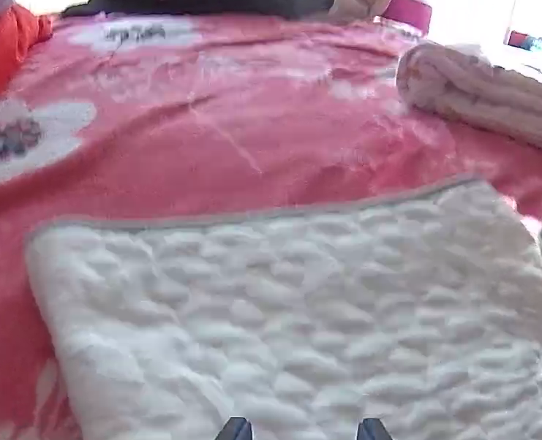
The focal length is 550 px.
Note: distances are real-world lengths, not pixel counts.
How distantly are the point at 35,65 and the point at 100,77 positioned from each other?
0.120 metres

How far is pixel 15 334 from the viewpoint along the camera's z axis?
9.41 inches

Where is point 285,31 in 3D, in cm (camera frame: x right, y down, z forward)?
(2.0, -31.1, 86.2)

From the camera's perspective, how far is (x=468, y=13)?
5.998 feet

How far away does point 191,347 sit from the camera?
230mm

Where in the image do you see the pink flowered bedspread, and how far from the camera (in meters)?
[195,126], 0.465 meters

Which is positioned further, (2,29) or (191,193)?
(2,29)

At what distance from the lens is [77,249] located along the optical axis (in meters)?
0.263

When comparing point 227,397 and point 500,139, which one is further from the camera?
point 500,139

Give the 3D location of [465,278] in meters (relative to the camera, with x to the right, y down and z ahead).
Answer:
(0.112, 0.032, 0.299)

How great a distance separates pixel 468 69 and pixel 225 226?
375 mm

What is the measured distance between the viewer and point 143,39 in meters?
0.753

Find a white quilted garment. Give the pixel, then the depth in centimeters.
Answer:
(304,310), 26.2 centimeters

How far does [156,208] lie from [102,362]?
154mm

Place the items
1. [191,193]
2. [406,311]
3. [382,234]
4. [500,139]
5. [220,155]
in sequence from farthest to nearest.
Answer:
[500,139], [220,155], [191,193], [382,234], [406,311]

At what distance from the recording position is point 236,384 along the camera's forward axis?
21.5cm

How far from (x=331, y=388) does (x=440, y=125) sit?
0.398m

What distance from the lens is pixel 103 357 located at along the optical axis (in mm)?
209

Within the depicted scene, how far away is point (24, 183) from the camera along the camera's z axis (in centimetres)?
35.1
